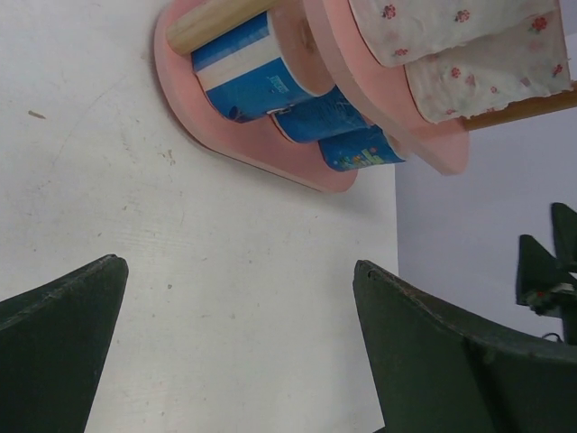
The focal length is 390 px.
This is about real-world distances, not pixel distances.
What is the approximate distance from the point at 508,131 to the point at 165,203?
27.67 inches

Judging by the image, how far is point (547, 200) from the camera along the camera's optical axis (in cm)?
73.3

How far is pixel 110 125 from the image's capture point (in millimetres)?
334

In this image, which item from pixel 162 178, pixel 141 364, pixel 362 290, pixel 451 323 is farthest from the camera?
pixel 162 178

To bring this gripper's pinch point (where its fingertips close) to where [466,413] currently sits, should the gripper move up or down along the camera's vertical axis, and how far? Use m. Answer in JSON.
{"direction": "down", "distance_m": 0.017}

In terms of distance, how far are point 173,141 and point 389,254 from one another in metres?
0.543

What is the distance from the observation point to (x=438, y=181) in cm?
85.2

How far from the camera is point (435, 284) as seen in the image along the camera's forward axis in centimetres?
81.5

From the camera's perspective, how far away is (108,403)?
304mm

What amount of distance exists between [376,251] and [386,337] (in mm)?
651

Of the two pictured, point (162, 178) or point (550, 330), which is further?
point (550, 330)

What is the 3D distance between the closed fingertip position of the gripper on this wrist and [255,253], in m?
0.327

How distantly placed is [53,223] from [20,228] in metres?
0.024

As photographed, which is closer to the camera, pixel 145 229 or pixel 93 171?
pixel 93 171

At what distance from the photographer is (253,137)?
1.469ft

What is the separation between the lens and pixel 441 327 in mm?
86

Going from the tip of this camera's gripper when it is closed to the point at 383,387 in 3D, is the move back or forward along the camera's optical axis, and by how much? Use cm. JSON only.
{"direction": "back", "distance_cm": 3.1}

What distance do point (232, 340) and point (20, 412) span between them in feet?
1.185

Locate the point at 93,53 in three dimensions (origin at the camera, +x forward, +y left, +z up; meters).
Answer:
(0.327, 0.171, 0.143)

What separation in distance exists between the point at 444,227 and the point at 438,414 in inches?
31.32

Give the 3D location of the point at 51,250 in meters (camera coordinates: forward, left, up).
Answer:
(0.282, 0.182, -0.026)

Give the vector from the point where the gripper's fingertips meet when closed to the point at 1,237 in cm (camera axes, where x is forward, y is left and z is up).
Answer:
(10.7, 18.3, 0.4)

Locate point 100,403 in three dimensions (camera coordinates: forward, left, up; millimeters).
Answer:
(299, 152, -152)

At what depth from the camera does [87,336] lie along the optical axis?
0.110 m

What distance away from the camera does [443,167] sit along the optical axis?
1.544 ft

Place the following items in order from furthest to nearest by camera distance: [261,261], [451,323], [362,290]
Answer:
[261,261]
[362,290]
[451,323]

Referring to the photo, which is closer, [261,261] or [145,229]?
[145,229]
